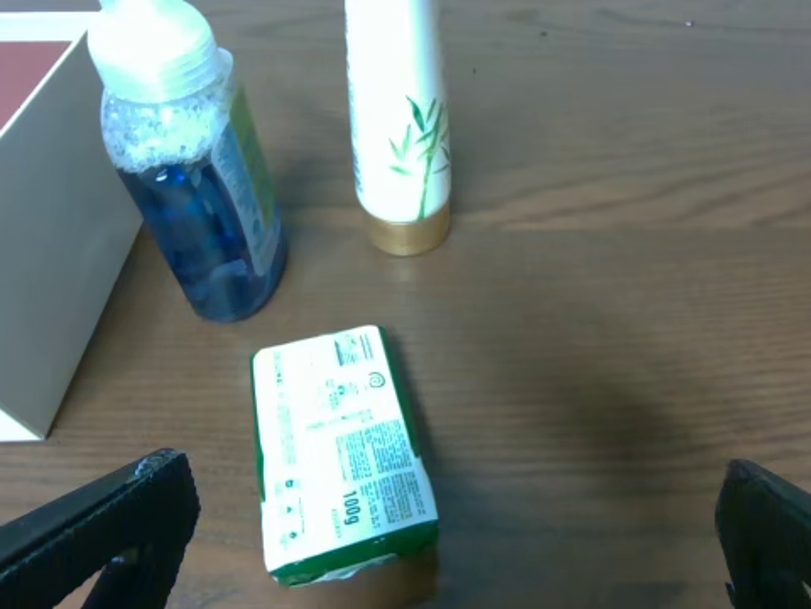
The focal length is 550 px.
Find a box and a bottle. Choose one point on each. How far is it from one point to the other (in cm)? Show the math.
Box: pixel (26, 219), depth: about 21.1 cm
Bottle: pixel (176, 124), depth: about 19.5 cm
Gap in the image plane: about 7.4 cm
Depth gap = 21.1 - 19.5 = 1.6 cm
Distance = sqrt(gap in the image plane^2 + depth gap^2) = sqrt(7.4^2 + 1.6^2) = 7.6 cm
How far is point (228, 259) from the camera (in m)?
0.240
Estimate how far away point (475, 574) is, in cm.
19.6
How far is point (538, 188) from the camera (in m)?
0.330
